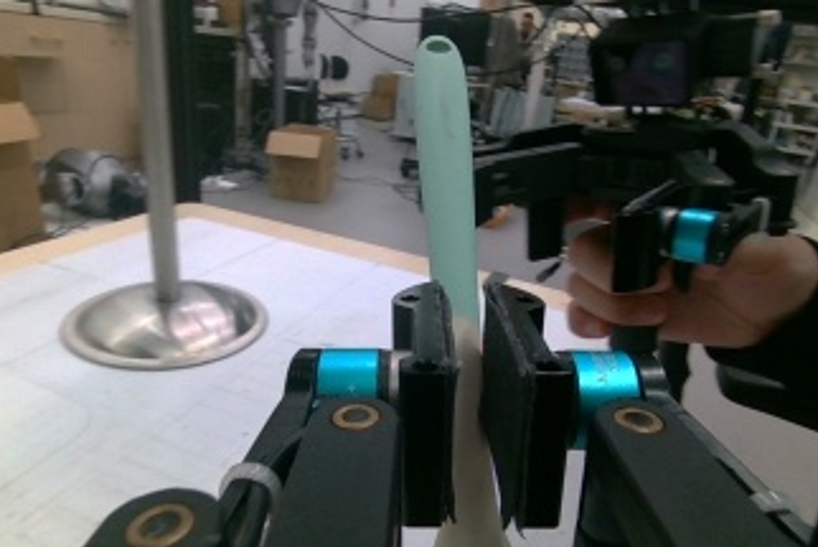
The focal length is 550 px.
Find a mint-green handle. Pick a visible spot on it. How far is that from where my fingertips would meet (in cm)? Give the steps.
Where the fingertips would meet: at (459, 335), depth ≈ 11.2 cm
Mint-green handle: at (443, 138), depth ≈ 13.0 cm
Forward = object depth - fingertip depth = 13.0 - 11.2 = 1.8 cm
Right of the fingertips ≈ -0.2 cm
Down from the fingertips ≈ -4.5 cm
Straight-line distance = √(forward² + right² + down²) = √(1.8² + (-0.2)² + (-4.5)²) = 4.9 cm
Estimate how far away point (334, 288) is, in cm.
52.8
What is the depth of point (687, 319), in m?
0.27
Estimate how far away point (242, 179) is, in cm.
335.1
